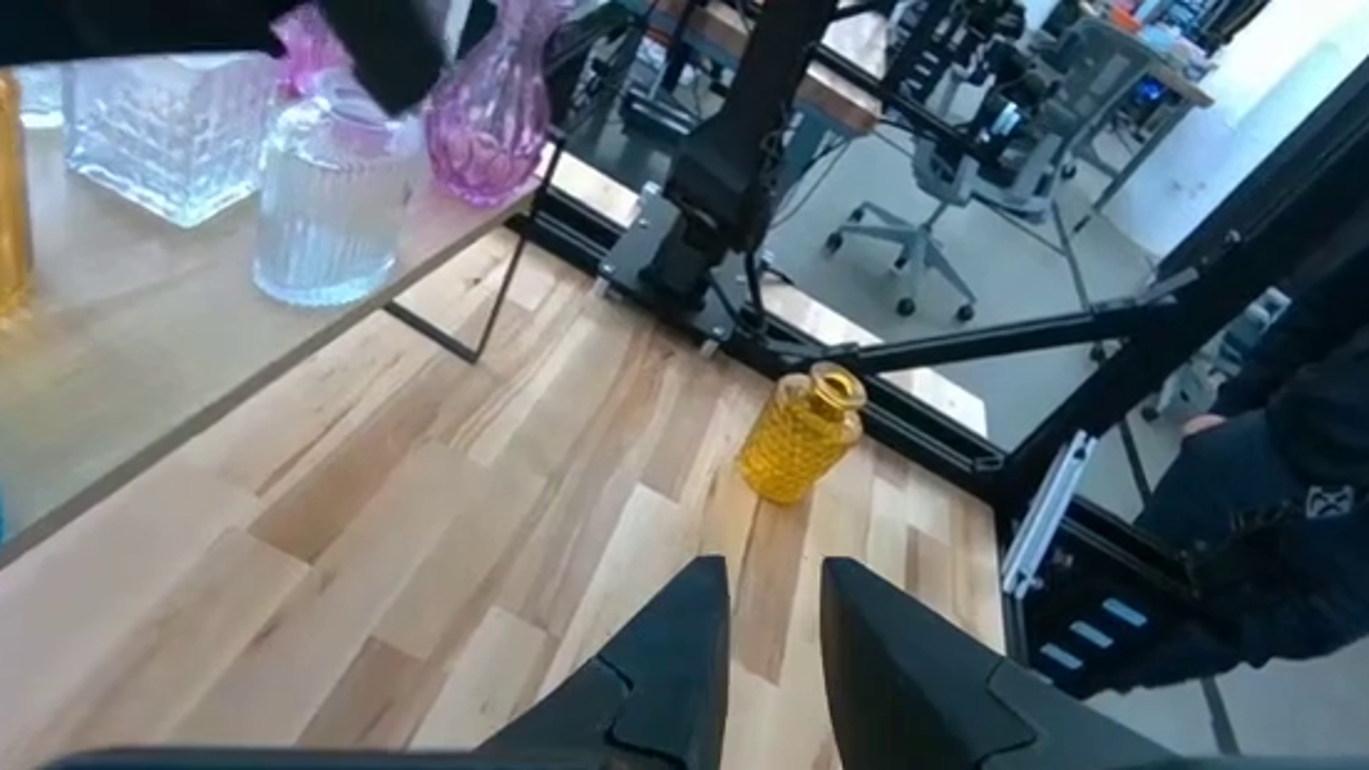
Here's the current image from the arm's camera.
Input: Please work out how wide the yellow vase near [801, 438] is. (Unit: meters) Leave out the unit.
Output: 0.067
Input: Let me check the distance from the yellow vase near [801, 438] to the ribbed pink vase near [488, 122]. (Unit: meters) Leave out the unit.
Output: 0.297
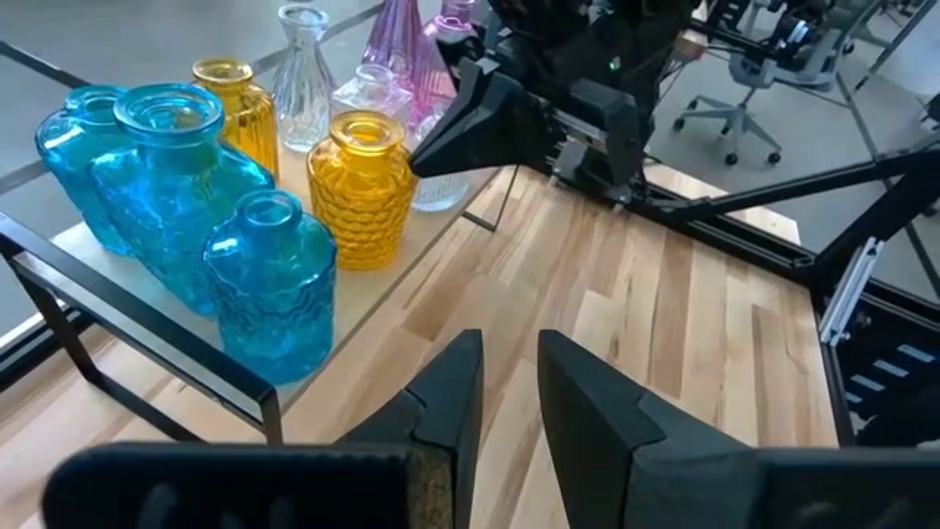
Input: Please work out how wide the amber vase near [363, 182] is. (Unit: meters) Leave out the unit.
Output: 0.068
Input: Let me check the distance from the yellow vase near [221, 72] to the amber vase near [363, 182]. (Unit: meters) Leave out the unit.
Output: 0.120
